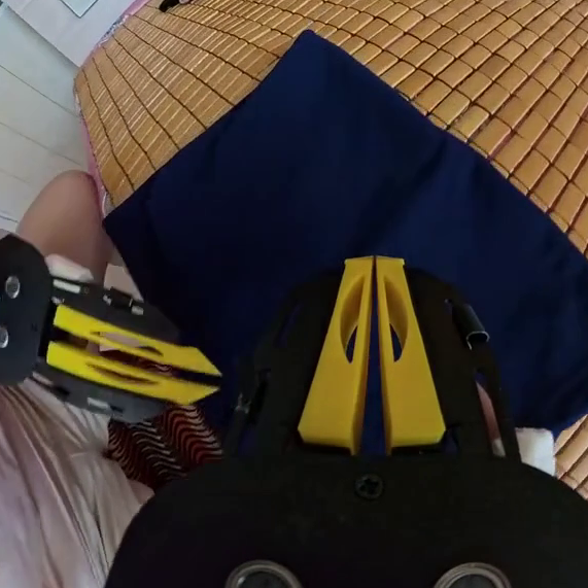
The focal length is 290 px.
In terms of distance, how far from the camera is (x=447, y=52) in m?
0.17

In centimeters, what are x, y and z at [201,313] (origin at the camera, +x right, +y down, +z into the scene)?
(-7.5, 1.6, 23.3)

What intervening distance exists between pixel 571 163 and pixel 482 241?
0.349 feet

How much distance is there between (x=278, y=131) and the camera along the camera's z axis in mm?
214

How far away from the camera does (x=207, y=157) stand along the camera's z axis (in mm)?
239

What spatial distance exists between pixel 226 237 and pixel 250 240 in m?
0.02

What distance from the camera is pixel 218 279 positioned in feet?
0.74

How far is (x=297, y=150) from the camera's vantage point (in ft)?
0.68

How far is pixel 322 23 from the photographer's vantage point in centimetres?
22.7

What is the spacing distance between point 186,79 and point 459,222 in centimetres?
34.6

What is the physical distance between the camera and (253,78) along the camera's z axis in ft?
0.81

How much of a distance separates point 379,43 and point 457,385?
295 mm

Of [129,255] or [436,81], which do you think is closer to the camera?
[436,81]

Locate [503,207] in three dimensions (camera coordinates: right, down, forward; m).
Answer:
(0.136, -0.056, 0.151)

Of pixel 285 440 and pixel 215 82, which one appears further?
pixel 215 82

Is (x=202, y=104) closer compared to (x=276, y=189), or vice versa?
(x=276, y=189)

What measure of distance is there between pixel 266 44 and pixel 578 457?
47.7 cm

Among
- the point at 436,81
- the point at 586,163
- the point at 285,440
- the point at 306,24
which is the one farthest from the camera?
the point at 306,24

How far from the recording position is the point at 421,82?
0.598 feet

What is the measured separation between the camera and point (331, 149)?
0.651ft

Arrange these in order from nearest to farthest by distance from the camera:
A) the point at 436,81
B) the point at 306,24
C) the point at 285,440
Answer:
the point at 285,440 < the point at 436,81 < the point at 306,24

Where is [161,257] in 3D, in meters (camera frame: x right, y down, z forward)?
(-0.121, -0.029, 0.253)

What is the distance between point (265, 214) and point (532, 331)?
20.6 centimetres
